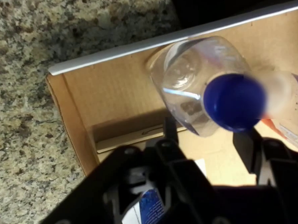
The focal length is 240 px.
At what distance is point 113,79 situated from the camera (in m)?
0.294

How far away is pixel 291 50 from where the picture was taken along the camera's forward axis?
0.998 feet

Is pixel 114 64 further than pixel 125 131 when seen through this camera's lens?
No

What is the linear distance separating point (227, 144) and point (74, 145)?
0.624 feet

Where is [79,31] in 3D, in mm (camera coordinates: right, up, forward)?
(-76, 89, 276)

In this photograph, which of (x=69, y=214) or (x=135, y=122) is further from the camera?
(x=135, y=122)

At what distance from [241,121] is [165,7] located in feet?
0.615

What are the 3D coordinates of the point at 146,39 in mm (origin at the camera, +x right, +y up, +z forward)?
(-3, 82, 275)

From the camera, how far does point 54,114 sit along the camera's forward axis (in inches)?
12.04

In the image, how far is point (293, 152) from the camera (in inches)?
4.69

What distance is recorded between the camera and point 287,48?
30.3 cm

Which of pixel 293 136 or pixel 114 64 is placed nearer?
pixel 293 136

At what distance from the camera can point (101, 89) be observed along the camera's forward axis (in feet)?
0.975

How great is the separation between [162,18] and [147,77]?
7.0 centimetres

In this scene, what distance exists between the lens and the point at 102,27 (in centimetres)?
27.7

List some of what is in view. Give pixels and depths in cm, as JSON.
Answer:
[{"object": "shallow brown cardboard tray", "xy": [108, 92], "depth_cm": 29.9}]

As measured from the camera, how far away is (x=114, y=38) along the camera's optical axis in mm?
282

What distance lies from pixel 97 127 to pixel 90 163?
0.146 feet
